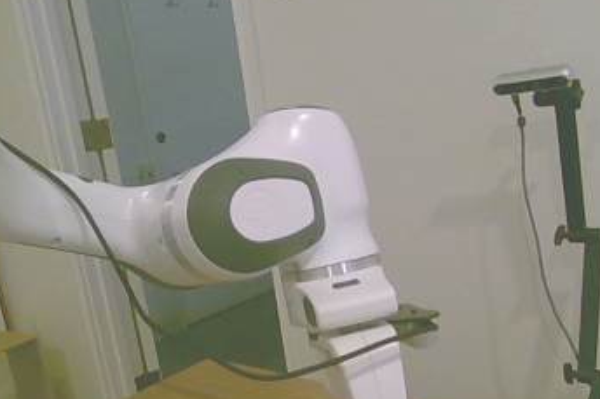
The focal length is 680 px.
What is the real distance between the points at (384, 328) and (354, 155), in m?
0.149
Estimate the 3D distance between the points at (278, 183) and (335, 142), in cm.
7.7
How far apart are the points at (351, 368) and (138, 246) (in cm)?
20.8
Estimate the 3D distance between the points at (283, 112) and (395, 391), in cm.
23.4
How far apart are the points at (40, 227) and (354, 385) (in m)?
0.266
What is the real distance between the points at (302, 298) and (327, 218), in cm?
6.6
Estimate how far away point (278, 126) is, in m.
0.536
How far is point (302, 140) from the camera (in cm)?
53.5
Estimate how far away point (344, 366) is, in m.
0.496
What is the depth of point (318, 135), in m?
0.540
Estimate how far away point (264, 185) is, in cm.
49.3
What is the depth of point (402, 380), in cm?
49.9
